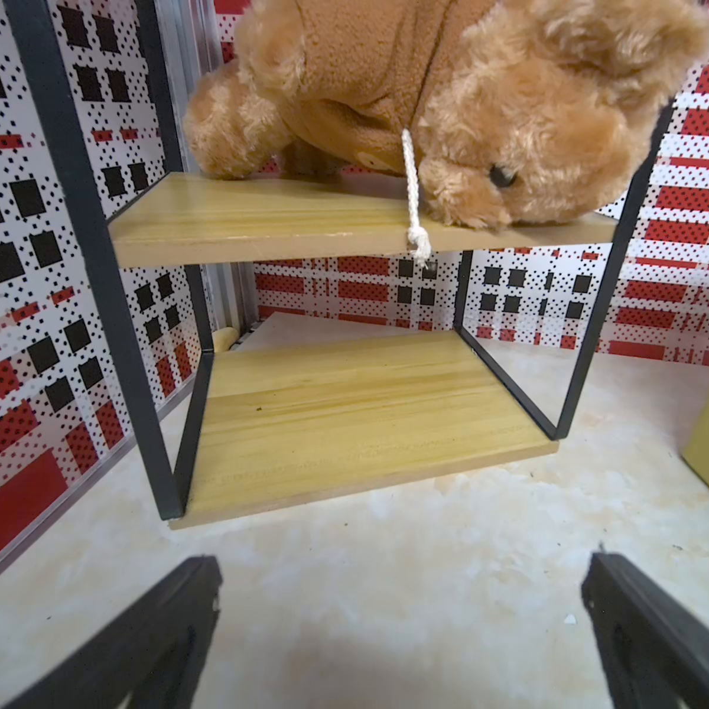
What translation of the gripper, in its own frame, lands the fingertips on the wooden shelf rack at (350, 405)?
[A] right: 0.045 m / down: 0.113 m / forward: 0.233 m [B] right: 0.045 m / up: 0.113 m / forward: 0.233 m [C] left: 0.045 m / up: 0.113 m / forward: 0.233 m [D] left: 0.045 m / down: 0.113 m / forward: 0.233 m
[D]
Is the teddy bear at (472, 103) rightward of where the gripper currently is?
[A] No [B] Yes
[B]
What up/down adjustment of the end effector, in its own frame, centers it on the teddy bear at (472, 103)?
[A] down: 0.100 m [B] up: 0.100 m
[B]
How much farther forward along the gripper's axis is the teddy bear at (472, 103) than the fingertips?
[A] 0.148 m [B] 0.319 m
[A]
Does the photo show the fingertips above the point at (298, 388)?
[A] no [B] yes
[A]
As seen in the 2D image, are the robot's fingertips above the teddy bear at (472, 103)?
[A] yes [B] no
[B]
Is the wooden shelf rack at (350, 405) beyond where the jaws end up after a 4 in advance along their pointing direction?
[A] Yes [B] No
[A]
